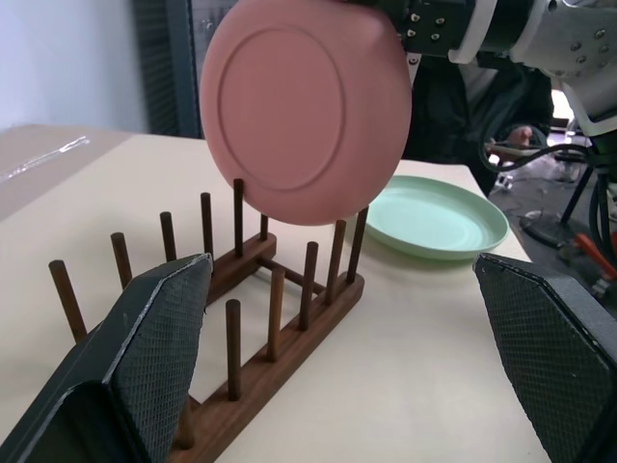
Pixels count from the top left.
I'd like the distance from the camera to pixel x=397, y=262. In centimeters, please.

around 40 cm

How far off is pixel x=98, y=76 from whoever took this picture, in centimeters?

around 89 cm

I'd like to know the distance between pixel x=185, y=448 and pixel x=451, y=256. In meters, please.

around 0.30 m

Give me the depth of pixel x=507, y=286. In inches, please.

around 3 in

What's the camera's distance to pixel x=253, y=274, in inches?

around 14 in

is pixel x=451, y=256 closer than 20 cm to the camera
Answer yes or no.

no

